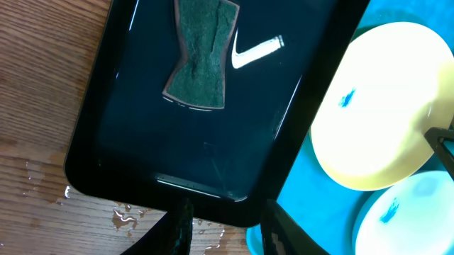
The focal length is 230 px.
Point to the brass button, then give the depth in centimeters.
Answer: no brass button in view
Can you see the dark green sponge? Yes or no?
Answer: yes
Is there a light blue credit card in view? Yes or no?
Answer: no
